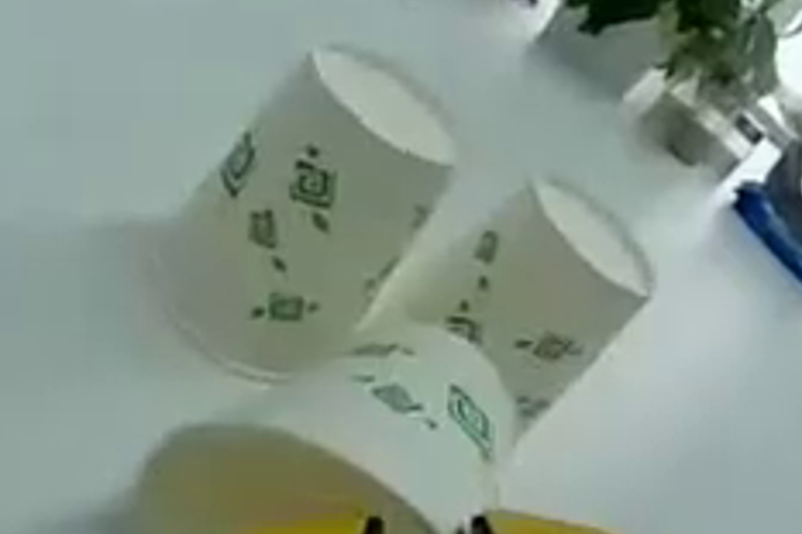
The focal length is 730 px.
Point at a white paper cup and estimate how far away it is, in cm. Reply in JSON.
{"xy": [538, 287], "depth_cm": 20.4}
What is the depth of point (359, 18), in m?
0.509
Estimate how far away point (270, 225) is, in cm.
18.9
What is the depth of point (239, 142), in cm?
19.9
